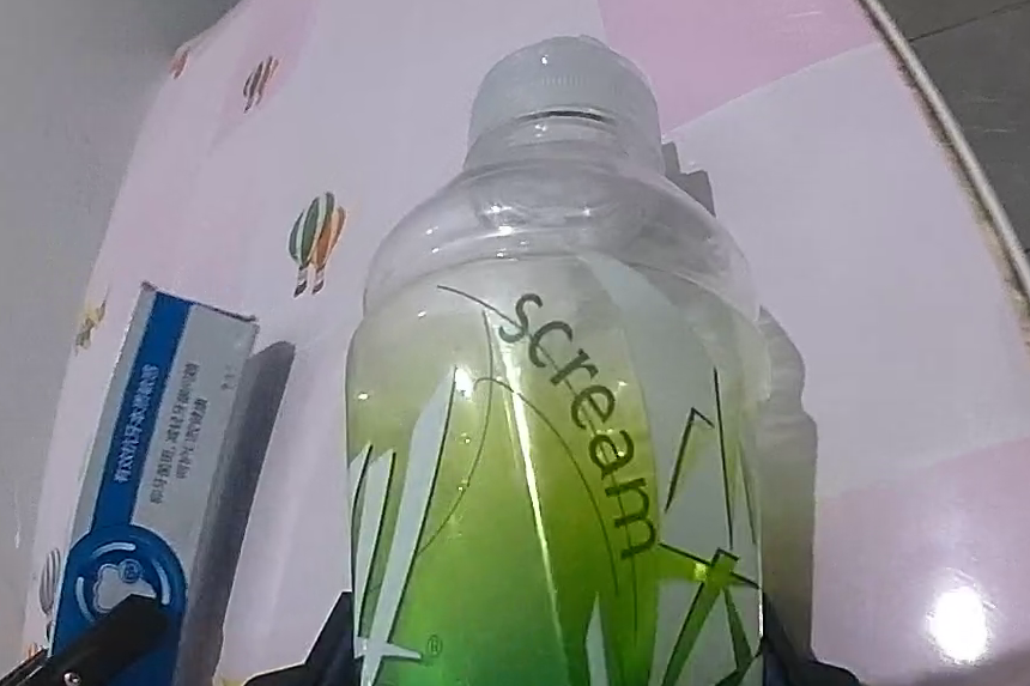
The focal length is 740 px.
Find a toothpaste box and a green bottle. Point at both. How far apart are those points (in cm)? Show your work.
Toothpaste box: pixel (182, 431), depth: about 22.9 cm
Green bottle: pixel (555, 372), depth: about 8.8 cm
Offset in the image plane: about 12.4 cm
Depth offset = 22.9 - 8.8 = 14.1 cm
Total distance = sqrt(offset in the image plane^2 + depth offset^2) = sqrt(12.4^2 + 14.1^2) = 18.8 cm
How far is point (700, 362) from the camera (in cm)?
9.6
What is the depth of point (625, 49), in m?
0.199
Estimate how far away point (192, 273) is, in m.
0.370
